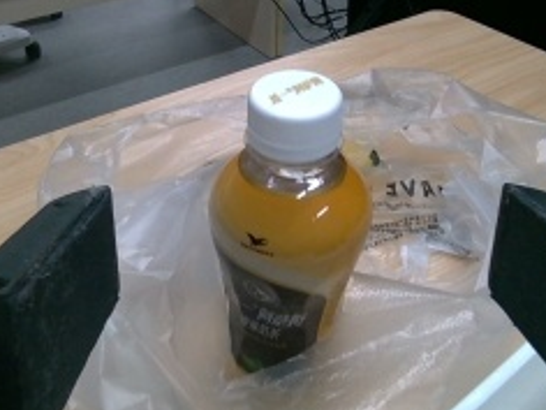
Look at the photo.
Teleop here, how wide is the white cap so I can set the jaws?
about 1.1 inches
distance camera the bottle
about 6.3 inches
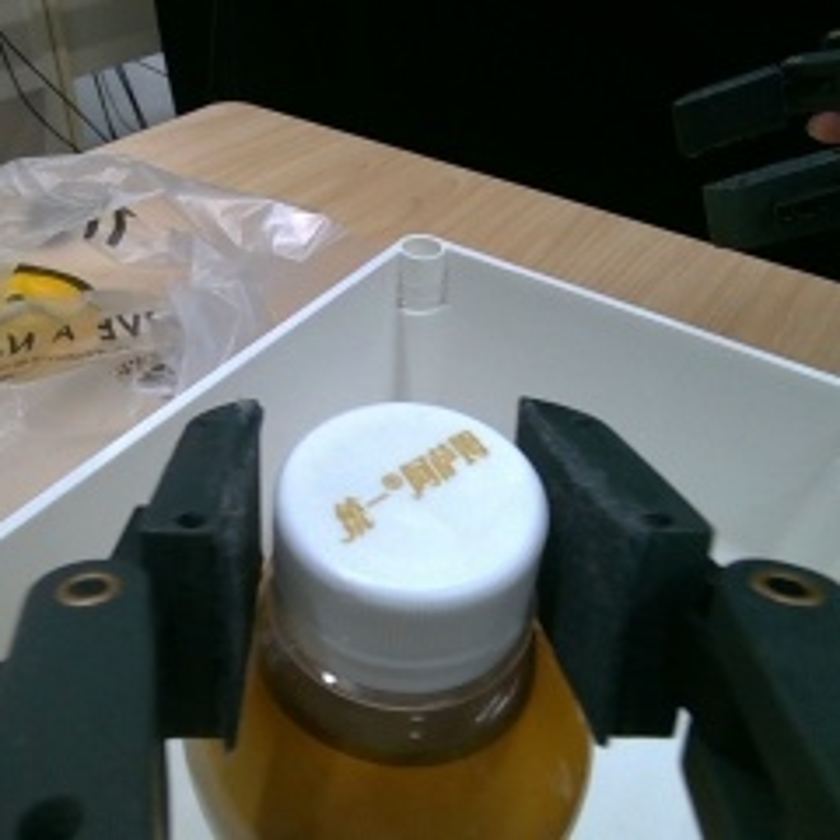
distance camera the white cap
about 3.1 inches
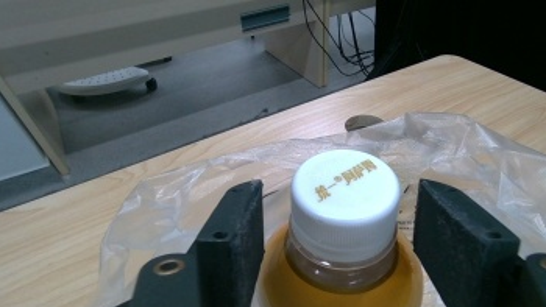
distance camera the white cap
about 3.5 inches
